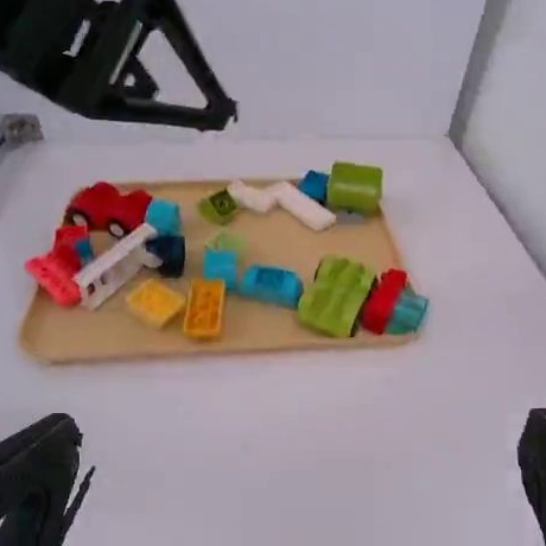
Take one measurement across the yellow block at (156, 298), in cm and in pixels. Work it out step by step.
True size ≈ 3.9 cm
Edge pixels: (142, 321), (165, 286)
Apparent size = √((165 - 142)² + (321 - 286)²) = 42 px
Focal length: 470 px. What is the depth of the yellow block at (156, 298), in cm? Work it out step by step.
Distance from the camera = focal length × true size / apparent size = 470 × 3.9 / 42 = 43.6 cm
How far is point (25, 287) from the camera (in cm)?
47.3
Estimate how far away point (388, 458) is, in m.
0.370
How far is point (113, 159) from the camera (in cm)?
65.6
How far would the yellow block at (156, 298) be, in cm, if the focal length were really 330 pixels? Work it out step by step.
Distance from the camera = focal length × true size / apparent size = 330 × 3.9 / 42 = 30.6 cm
